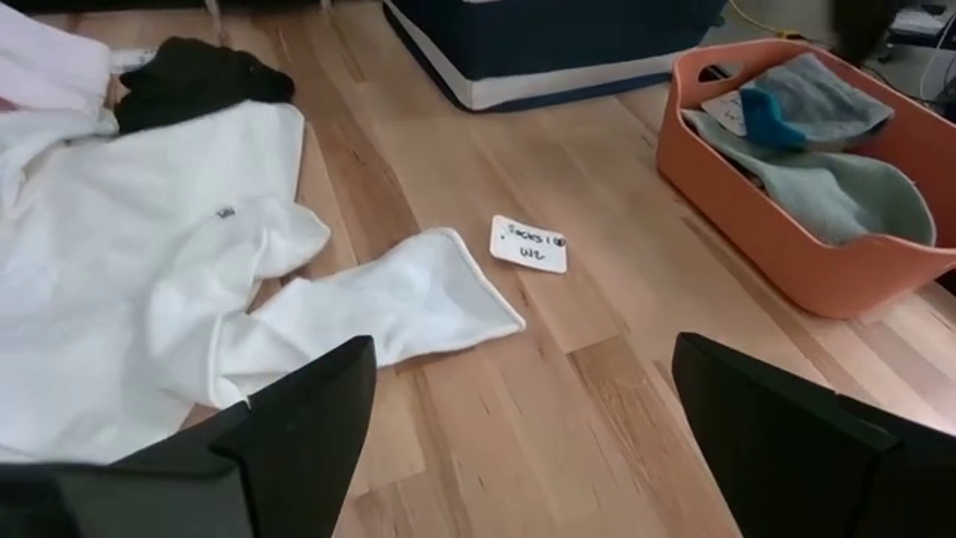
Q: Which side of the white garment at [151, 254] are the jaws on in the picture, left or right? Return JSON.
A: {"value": "right"}
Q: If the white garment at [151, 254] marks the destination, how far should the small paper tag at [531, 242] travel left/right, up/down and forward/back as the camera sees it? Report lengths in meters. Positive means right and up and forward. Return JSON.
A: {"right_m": -0.214, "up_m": -0.009, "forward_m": -0.044}
